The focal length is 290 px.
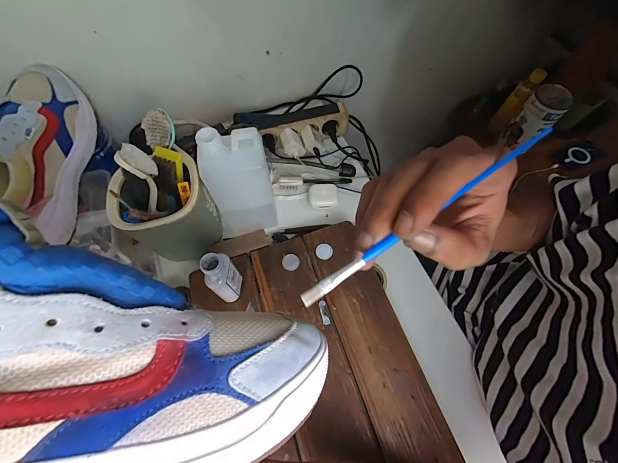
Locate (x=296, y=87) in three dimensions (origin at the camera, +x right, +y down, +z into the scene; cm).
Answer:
(-2.9, -33.0, 65.1)

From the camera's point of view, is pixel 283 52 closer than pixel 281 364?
No

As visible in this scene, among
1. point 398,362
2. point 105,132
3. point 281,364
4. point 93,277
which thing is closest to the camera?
point 93,277

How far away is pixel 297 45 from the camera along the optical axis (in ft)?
1.793

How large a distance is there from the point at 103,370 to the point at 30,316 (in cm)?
3.5

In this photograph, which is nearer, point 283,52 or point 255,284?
point 255,284

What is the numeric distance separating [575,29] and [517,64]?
0.452ft

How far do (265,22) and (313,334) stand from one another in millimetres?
547

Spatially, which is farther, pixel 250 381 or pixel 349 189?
pixel 349 189

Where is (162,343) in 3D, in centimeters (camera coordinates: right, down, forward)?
(-7.0, 5.3, 13.6)

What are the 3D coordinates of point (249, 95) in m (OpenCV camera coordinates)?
(-0.132, -0.299, 0.627)

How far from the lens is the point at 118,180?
0.405 meters

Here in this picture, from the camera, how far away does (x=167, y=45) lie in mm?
478

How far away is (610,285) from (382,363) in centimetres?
25.4

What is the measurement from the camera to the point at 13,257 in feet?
0.367

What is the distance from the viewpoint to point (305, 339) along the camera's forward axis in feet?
0.603

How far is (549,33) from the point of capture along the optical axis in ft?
2.396

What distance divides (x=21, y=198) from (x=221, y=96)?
1.256 ft

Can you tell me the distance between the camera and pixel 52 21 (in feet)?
1.358

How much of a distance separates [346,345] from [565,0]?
0.882m

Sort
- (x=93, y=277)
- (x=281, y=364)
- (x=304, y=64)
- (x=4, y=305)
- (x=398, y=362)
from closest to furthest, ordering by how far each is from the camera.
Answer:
(x=4, y=305) → (x=93, y=277) → (x=281, y=364) → (x=398, y=362) → (x=304, y=64)

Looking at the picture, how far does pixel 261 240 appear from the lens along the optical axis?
477mm

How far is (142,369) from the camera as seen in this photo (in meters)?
0.128
